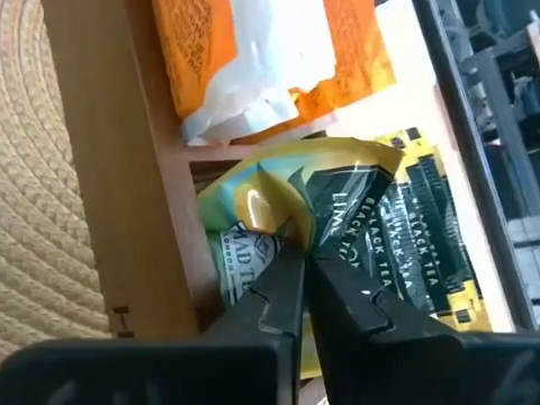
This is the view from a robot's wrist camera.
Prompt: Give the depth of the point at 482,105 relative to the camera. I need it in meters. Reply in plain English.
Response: Roughly 2.900m from the viewpoint.

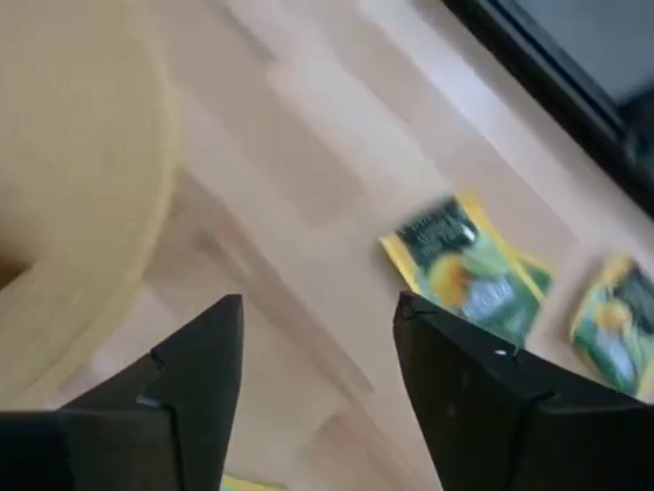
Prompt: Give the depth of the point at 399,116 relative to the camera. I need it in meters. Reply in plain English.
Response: Roughly 0.285m from the viewpoint.

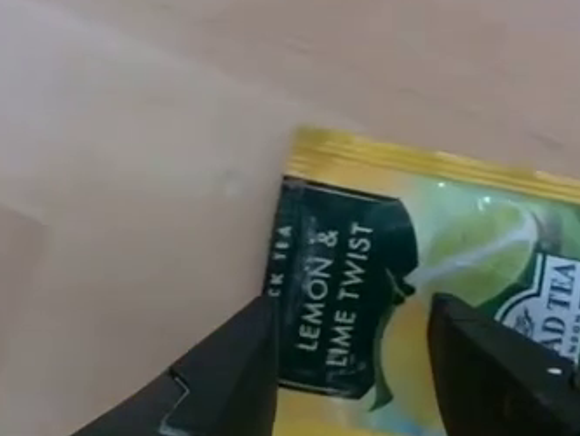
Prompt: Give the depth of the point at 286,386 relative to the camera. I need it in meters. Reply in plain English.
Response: Roughly 0.118m from the viewpoint.

